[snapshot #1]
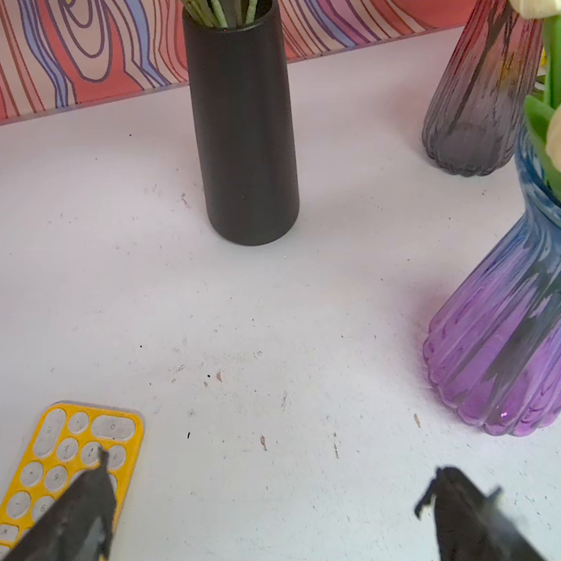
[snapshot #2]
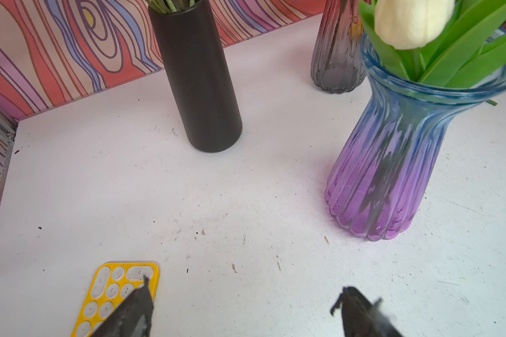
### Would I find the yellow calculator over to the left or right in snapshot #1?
left

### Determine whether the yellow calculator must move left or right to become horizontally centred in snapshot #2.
right

